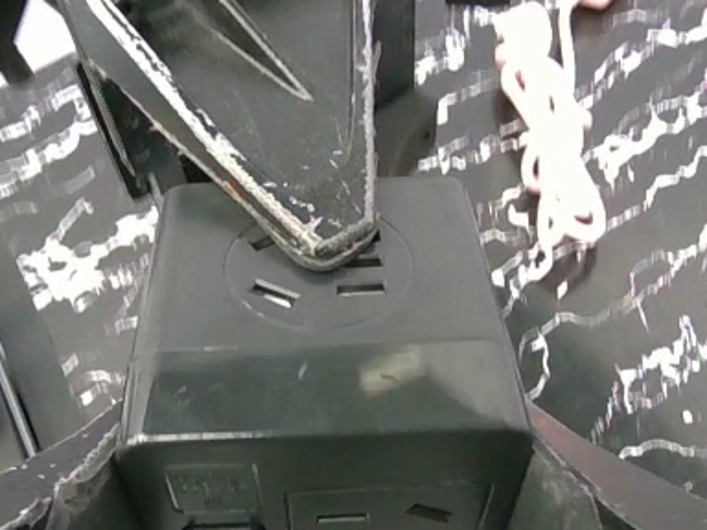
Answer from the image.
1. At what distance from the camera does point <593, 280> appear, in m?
It's about 0.448 metres away.
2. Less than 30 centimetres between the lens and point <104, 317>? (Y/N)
N
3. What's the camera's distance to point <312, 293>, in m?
Maybe 0.118 metres.
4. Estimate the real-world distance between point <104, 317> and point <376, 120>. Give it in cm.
It's about 31.4 centimetres.
